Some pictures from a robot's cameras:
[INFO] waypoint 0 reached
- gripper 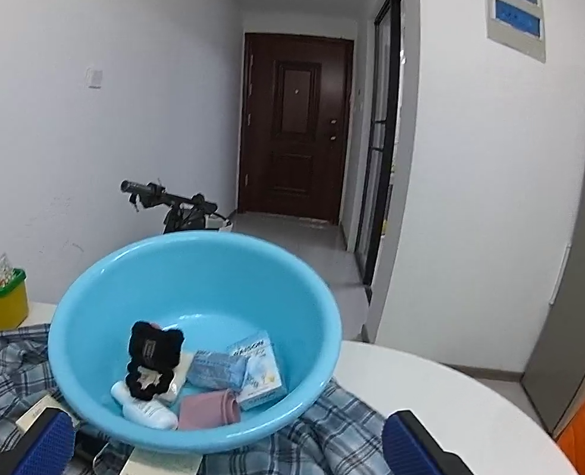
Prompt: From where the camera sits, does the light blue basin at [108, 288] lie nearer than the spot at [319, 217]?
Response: yes

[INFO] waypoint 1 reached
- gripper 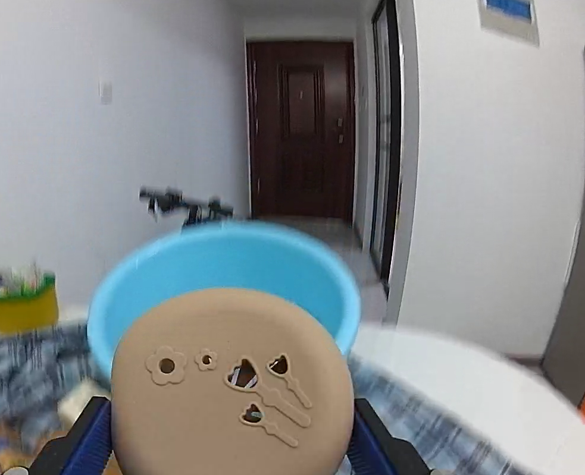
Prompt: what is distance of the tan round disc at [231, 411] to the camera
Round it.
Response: I'd say 0.1 m.

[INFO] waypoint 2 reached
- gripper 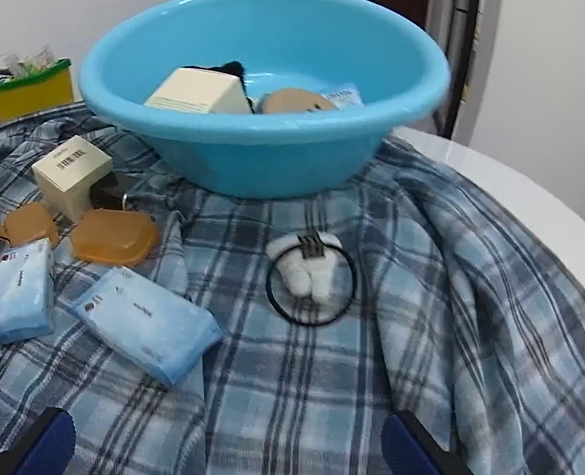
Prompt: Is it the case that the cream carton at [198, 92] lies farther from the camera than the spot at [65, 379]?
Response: yes

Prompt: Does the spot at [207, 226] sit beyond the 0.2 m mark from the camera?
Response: yes

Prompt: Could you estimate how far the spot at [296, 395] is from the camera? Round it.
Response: 0.2 m from the camera.

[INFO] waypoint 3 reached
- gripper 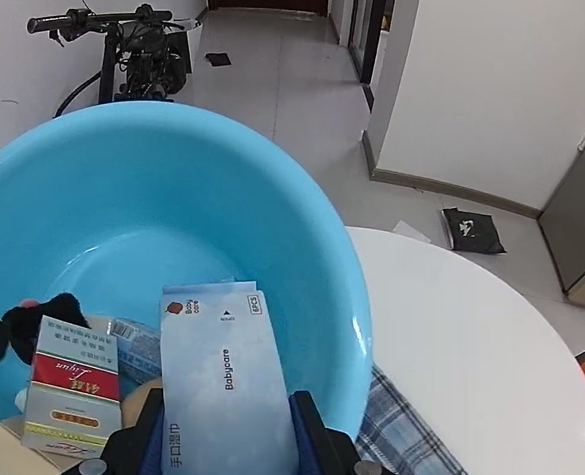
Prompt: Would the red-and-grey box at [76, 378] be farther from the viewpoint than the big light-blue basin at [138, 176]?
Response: no

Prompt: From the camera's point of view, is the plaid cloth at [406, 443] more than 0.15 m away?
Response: yes

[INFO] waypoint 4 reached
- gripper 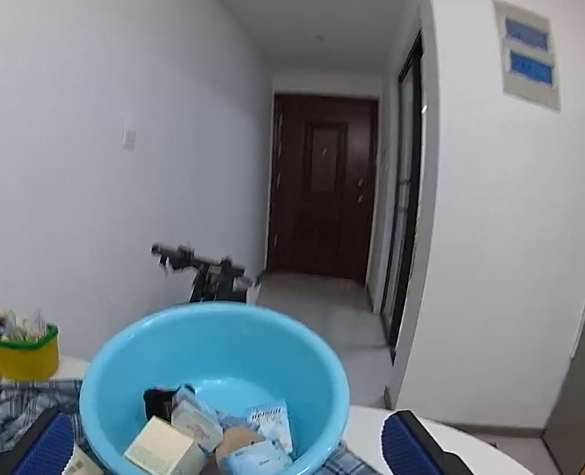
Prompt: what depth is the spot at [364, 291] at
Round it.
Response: Depth: 4.1 m.

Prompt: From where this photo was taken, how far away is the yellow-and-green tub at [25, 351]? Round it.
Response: Around 0.5 m.

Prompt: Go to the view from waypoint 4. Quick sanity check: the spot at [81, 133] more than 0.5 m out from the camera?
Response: yes

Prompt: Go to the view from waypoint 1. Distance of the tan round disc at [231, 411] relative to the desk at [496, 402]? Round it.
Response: It comes to 0.5 m.

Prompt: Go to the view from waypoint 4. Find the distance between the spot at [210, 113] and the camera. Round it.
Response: Somewhere near 2.3 m.

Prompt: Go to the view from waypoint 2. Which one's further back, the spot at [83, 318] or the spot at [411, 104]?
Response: the spot at [411, 104]

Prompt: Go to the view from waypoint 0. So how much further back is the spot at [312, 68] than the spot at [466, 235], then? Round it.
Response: Looks like 2.3 m.

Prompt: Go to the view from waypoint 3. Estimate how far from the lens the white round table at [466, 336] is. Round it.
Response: It's about 0.3 m away.

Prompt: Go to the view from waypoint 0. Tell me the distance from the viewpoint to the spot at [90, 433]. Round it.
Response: I'd say 0.3 m.

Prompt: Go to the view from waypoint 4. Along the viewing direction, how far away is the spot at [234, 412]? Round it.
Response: I'd estimate 0.5 m.

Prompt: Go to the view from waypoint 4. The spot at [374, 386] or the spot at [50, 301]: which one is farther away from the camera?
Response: The spot at [374, 386] is further.

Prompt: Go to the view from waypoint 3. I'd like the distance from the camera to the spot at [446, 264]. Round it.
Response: It's 0.4 m away.

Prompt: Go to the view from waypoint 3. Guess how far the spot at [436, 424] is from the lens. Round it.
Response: It's roughly 0.3 m from the lens.

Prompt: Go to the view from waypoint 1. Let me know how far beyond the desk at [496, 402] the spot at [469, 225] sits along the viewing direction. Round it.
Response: The spot at [469, 225] sits 1.1 m further back.

